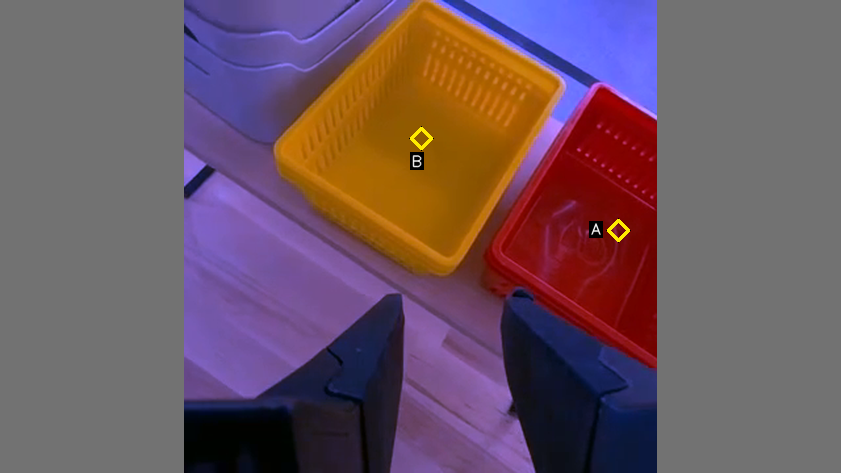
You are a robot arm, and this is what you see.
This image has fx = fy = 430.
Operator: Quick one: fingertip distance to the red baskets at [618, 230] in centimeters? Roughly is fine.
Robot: 25 cm.
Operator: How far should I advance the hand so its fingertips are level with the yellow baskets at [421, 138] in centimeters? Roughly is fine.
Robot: 22 cm.
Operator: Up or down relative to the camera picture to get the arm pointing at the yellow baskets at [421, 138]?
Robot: Up.
